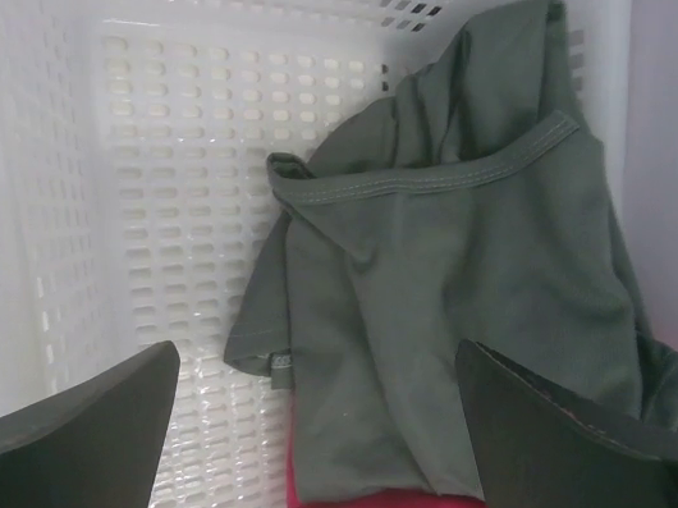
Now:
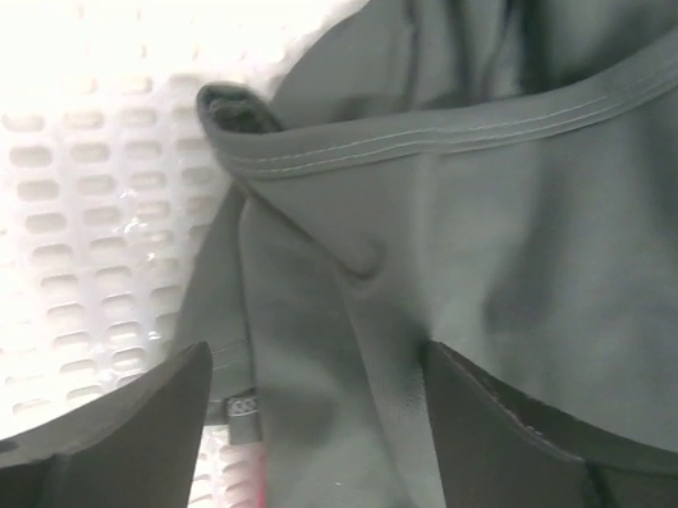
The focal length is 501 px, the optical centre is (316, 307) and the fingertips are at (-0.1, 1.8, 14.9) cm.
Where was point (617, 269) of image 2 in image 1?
[517, 264]
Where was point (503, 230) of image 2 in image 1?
[450, 242]
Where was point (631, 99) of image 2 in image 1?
[517, 164]
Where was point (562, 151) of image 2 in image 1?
[483, 195]
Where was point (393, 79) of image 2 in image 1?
[383, 151]
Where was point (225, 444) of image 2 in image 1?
[268, 390]
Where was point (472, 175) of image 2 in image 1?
[428, 208]
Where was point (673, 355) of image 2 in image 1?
[550, 314]
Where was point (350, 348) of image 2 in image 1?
[354, 319]
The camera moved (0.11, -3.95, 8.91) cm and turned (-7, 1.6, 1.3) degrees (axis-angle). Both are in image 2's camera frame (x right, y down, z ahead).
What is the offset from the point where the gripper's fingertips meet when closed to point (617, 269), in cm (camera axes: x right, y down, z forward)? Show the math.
Match in image 1: (517, 264)
Lens distortion: small
With the camera's turn undone = (517, 264) rotated by (7, -1.6, -1.3) degrees = (503, 198)
Parallax in x = 503 - 617 = -114 px
Pixels from centre = 503 - 316 = 187 px
Depth = (focal length × move right - pixels from centre × move ahead) / parallax = (501 × 0.11 - 187 × 8.91) / (-114) = (55.11 - 1666.17) / (-114) = -1611.06 / (-114) = 14.1 cm
Right of the camera = (x - centre x) × depth / focal length = (617 - 316) × 14.1 / 501 = 8.5 cm
Down from the camera = (y - centre y) × depth / focal length = (269 - 307) × 14.1 / 501 = -1.1 cm
Offset = (right, down, depth) - fingertips = (8.5, -1.1, 14.1) - (-0.1, 1.8, 14.9) = (8.6, -2.9, -0.8) cm
Between the fingers? no
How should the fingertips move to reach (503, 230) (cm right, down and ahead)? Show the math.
Match in image 1: (450, 242)
Lens distortion: small
With the camera's turn undone = (450, 242) rotated by (7, -1.6, -1.3) degrees = (436, 176)
Parallax in x = 436 - 503 = -67 px
Pixels from centre = 436 - 316 = 120 px
Depth = (focal length × move right - pixels from centre × move ahead) / parallax = (501 × 0.11 - 120 × 8.91) / (-67) = (55.11 - 1069.2) / (-67) = -1014.09 / (-67) = 15.1 cm
Right of the camera = (x - centre x) × depth / focal length = (503 - 316) × 15.1 / 501 = 5.6 cm
Down from the camera = (y - centre y) × depth / focal length = (230 - 307) × 15.1 / 501 = -2.3 cm
Offset = (right, down, depth) - fingertips = (5.6, -2.3, 15.1) - (-0.1, 1.8, 14.9) = (5.7, -4.1, 0.2) cm
Between the fingers? no
